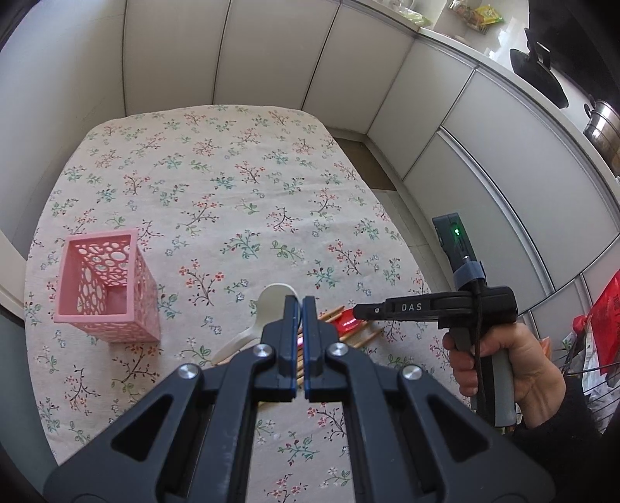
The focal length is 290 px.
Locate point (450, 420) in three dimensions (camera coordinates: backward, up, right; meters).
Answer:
(-0.039, -0.045, 0.039)

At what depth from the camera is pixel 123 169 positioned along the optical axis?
31.2 cm

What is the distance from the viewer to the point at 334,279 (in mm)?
309

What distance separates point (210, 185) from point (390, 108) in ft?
3.33

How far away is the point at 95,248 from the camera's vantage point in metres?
0.15

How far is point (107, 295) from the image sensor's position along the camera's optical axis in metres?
0.20

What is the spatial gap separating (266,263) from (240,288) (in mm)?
46

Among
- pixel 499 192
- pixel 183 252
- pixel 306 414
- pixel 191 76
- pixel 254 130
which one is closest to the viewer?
pixel 306 414

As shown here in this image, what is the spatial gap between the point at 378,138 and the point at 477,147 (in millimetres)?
579

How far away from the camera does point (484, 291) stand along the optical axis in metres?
0.15

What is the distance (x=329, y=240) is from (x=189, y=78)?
85.4 cm

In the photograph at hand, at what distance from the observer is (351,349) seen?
7.2 centimetres

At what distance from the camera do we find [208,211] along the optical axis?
318 mm

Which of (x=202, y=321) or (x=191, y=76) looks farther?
(x=191, y=76)

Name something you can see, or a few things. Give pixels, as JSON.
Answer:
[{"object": "white spoon", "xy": [271, 300]}]

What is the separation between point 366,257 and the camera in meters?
0.35

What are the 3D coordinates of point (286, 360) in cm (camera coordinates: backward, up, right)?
(-6.7, -3.6, -0.4)

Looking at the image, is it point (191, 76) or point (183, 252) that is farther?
point (191, 76)
